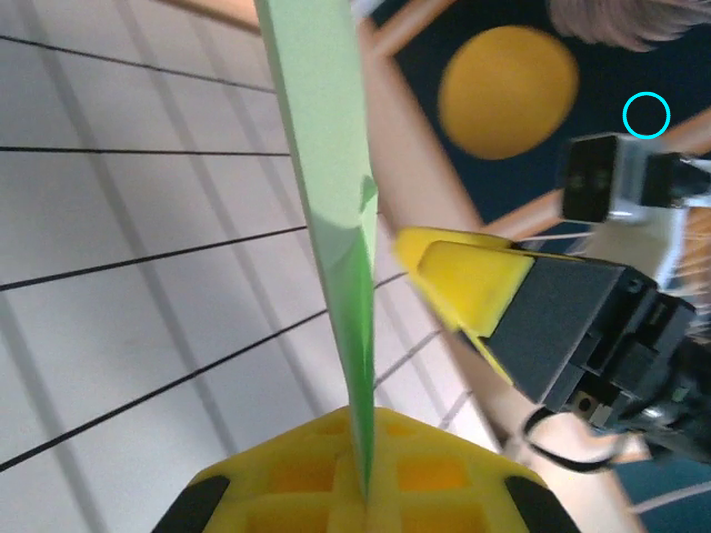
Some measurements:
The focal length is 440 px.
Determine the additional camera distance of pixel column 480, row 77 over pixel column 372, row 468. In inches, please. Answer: Roughly 22.2 inches.
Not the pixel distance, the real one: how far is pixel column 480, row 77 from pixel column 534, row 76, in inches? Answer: My estimate is 2.9 inches.
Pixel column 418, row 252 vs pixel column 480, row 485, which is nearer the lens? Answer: Pixel column 480, row 485 is closer to the camera.
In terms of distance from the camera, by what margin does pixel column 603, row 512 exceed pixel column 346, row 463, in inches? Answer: 22.9 inches farther.
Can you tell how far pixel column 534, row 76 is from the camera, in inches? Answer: Depth: 23.5 inches.
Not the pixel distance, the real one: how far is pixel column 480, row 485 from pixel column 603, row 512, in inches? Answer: Looks like 30.1 inches.
